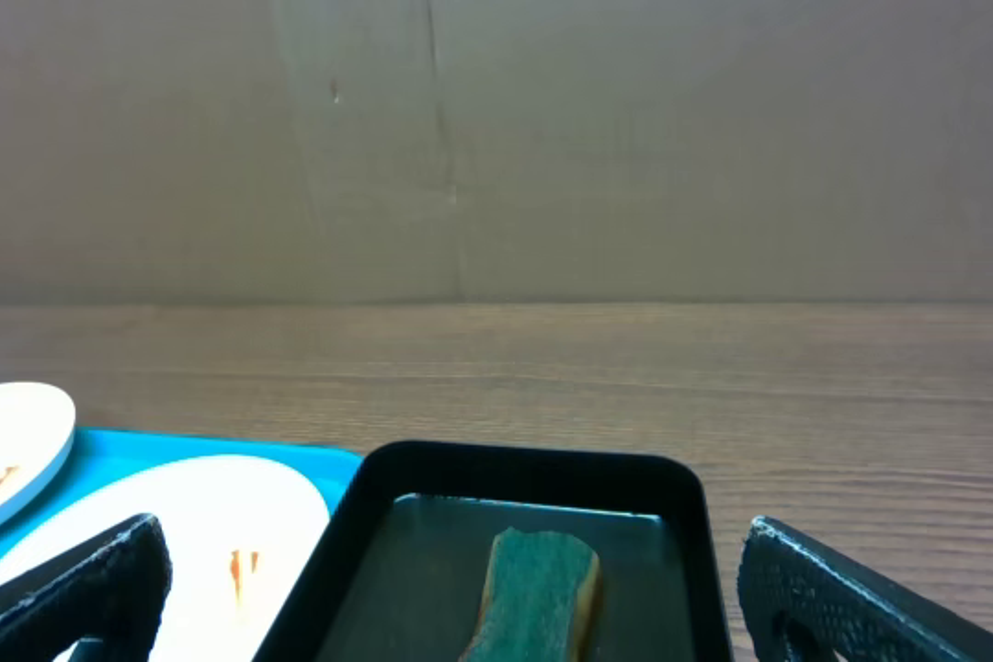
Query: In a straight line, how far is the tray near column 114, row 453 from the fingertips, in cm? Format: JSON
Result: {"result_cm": 43.9}
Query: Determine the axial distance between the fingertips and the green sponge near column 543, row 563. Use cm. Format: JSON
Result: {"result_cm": 13.8}
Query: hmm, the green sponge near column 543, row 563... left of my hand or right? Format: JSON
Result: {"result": "right"}
